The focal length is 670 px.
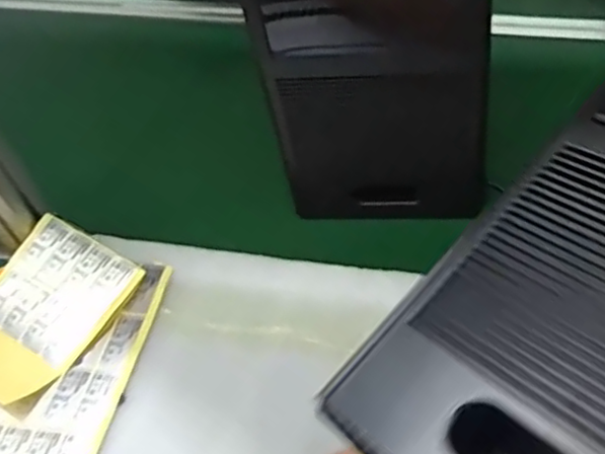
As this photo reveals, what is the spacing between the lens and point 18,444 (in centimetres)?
57.1

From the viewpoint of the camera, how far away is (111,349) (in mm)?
615

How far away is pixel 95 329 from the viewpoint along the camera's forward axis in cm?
62.5

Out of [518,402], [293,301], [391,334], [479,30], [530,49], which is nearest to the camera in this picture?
[518,402]

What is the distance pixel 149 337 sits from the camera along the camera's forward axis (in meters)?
0.61

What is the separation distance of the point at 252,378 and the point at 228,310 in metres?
0.07

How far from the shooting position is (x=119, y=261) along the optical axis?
25.61 inches

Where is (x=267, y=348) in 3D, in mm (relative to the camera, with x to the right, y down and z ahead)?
(-30, 107, 593)

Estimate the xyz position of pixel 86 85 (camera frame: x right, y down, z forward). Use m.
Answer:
(-0.299, -0.198, 1.001)

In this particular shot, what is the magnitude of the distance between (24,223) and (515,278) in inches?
21.79

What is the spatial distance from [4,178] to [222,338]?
0.26 m

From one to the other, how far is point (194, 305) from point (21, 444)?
17.4 centimetres

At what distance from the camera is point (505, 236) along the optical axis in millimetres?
297

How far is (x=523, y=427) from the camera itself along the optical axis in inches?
9.68

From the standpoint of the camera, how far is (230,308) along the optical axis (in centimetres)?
61.1

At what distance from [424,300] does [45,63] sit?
2.678 feet

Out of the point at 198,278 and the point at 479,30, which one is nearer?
the point at 479,30

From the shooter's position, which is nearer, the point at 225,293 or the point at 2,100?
the point at 225,293

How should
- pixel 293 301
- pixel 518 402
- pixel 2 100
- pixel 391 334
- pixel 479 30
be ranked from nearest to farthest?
pixel 518 402, pixel 391 334, pixel 479 30, pixel 293 301, pixel 2 100

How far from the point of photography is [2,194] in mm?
675

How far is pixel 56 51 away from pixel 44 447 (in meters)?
0.59

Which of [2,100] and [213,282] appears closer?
[213,282]

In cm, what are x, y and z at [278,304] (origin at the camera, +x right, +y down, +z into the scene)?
(-2.1, 7.0, 61.0)
